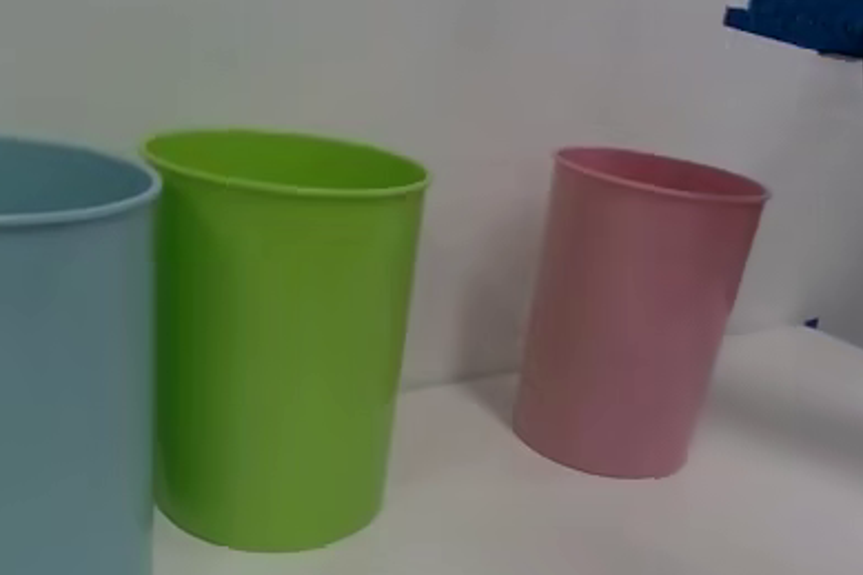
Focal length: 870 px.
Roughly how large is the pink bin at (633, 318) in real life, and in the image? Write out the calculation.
Actual span ≈ 25.0 cm
Edges: (601, 476), (665, 158)
Span in the image = √((665 - 601)² + (476 - 158)²) = 324 px
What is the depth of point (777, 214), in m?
0.938
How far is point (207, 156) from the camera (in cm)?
51.5
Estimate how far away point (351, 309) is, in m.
0.451
